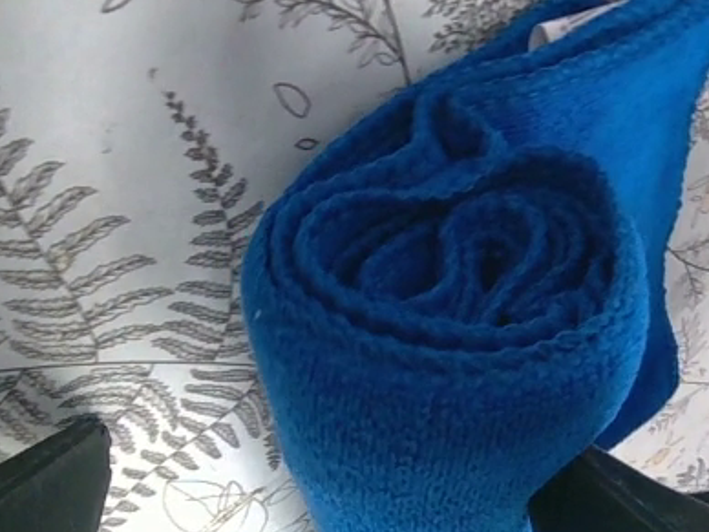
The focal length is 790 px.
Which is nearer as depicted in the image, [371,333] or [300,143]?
[371,333]

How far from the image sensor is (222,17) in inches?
4.68

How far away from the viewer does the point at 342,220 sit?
0.398 feet

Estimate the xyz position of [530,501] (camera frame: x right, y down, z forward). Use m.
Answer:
(0.032, 0.043, 0.140)

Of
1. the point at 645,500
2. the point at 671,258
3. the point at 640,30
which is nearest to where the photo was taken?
the point at 645,500

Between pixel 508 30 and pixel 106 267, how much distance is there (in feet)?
0.282

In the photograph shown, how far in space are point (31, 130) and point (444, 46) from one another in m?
0.074

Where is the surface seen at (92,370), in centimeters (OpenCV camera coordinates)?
(-4.7, 1.9, 13.8)

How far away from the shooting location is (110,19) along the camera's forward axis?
0.109 m

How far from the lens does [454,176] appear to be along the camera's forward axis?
0.421ft

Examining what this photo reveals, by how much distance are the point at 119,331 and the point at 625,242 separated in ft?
0.279

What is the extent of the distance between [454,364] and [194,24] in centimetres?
6.2

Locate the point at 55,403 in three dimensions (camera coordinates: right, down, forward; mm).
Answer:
(-53, 25, 137)

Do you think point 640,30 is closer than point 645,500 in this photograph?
No

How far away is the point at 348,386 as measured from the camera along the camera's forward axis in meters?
0.113

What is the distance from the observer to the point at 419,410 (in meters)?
0.112

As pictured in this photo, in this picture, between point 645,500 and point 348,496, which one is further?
point 348,496

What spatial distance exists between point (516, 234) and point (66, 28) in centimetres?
7.1

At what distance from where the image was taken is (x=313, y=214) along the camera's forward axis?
0.391 ft

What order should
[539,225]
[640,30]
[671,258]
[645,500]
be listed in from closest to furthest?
[645,500]
[539,225]
[640,30]
[671,258]

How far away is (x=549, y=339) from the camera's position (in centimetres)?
11.2

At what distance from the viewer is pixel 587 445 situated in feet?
0.408

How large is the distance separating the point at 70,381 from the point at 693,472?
0.335m
